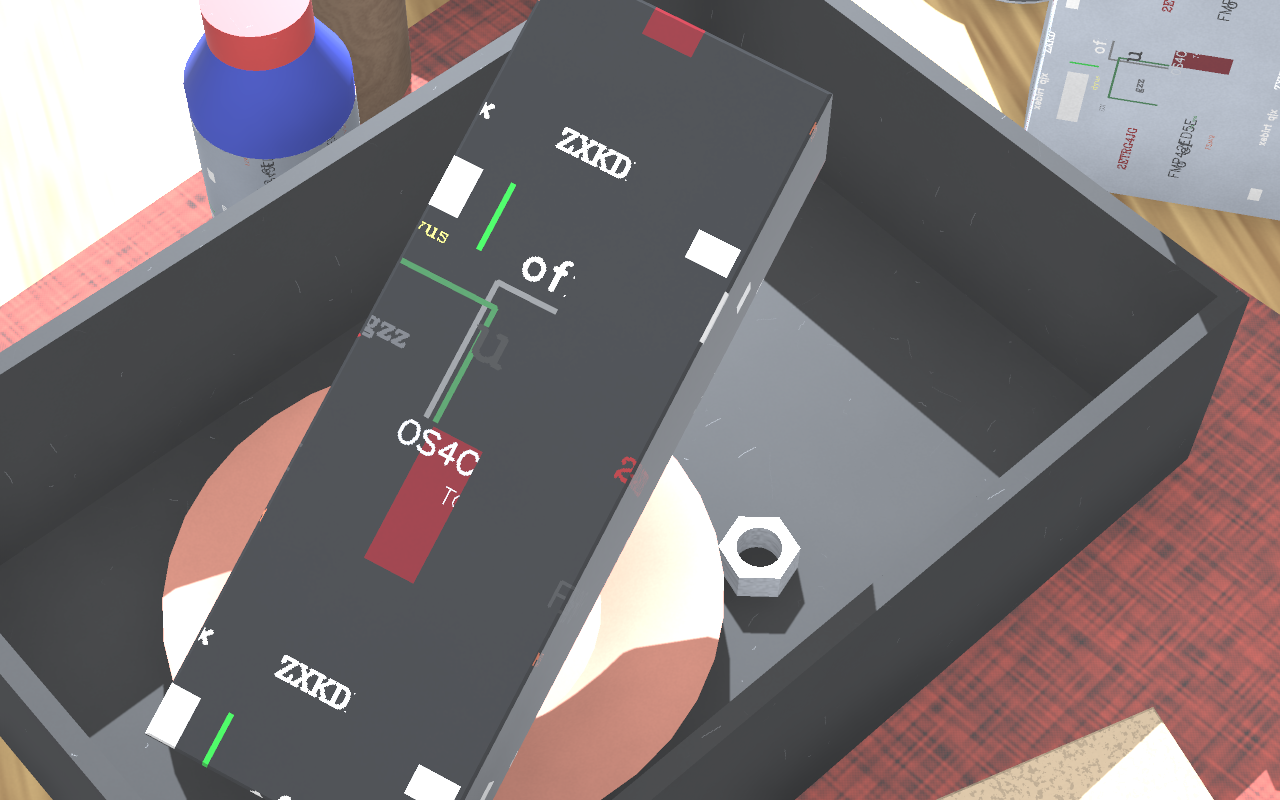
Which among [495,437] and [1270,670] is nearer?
[495,437]

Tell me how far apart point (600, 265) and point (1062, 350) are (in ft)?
0.660

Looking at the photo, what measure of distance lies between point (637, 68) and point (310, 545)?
0.421ft

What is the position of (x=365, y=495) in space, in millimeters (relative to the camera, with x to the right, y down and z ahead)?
(-60, 21, 494)

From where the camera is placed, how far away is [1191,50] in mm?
644

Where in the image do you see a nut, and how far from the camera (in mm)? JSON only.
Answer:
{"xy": [767, 539], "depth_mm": 615}

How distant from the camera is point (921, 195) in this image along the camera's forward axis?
0.659 metres

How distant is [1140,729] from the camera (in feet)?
1.861

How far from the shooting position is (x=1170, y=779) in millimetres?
559

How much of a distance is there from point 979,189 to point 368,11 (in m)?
0.191

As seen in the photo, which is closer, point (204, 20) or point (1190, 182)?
point (204, 20)

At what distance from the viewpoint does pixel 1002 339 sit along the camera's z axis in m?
0.662

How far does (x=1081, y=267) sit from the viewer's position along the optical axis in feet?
2.031

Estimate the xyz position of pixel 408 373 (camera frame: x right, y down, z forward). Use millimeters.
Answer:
(-51, -6, 496)

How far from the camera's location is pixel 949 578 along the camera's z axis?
0.551 m

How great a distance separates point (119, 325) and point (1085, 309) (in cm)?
26.4

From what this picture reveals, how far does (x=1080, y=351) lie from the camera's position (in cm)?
64.2

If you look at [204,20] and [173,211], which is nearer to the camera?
[204,20]
